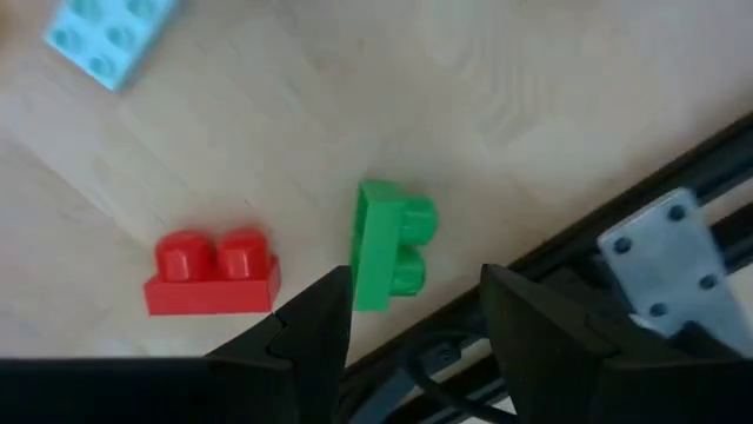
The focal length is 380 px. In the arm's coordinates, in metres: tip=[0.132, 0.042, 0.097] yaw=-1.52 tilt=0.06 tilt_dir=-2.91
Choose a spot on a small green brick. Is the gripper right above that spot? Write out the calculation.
Small green brick: at (395, 219)
Spot straight below the gripper: (396, 171)
Error right in the picture ≈ -0.001 m
Error up in the picture ≈ -0.016 m
Picture right, in the arm's axes = (cos(yaw), sin(yaw)) = (cos(-1.52), sin(-1.52)) = (0.051, -0.999)
Picture up, in the arm's axes = (-sin(yaw), cos(yaw)) = (0.999, 0.051)
Move = error right × picture right + error up × picture up = -0.001 × (0.051, -0.999) + (-0.016) × (0.999, 0.051) = (-0.016, 0.000) m
Target = tip + move = (0.132, 0.042) + (-0.016, 0.000) = (0.116, 0.042) m
Distance to move = √((-0.016)² + 0.000²) = 0.016 m
Lined up (within 0.02 m)? 0.016 < 0.02, so yes
